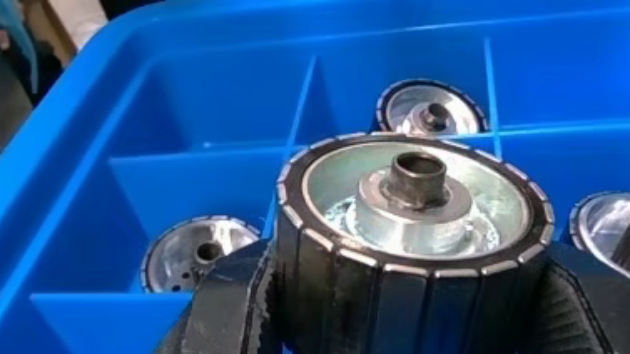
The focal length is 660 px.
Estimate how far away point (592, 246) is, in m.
0.143
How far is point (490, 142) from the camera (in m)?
0.160
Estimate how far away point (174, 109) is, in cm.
21.4
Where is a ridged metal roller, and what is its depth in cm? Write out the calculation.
Location: (413, 237)
Opposite edges: (276, 262), (538, 274)
Apparent size = √((538 - 276)² + (274 - 262)²) = 262 px
True size ≈ 3.3 cm
Distance = focal length × true size / apparent size = 660 × 3.3 / 262 = 8.3 cm
